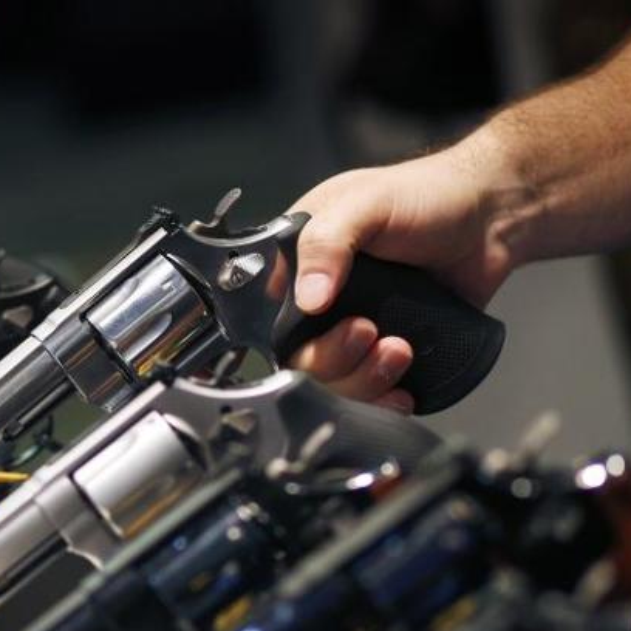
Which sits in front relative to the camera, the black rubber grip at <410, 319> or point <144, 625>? point <144, 625>
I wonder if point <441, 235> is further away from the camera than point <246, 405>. yes
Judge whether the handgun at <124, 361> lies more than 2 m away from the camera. no
